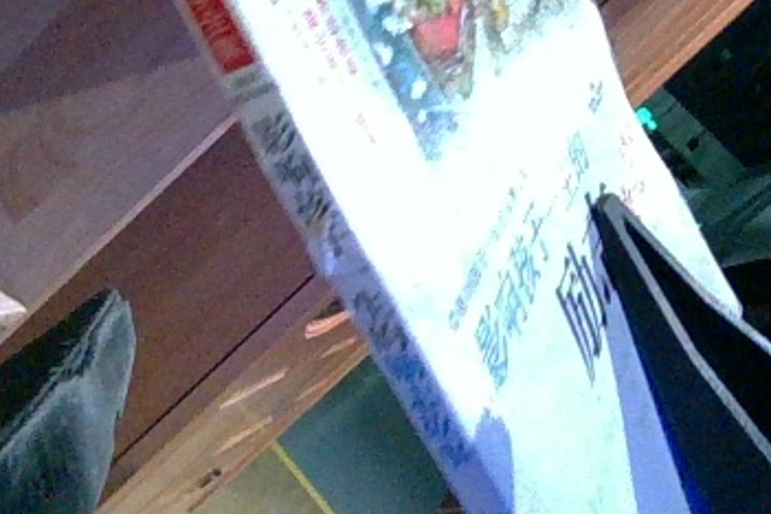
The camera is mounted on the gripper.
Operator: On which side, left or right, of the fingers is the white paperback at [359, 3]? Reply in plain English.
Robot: To center on the white paperback at [359, 3], the arm must translate left.
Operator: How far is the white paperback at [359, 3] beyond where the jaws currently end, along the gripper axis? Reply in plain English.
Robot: Measured along the approach axis, the fingertips are short of the white paperback at [359, 3] by 2.1 inches.
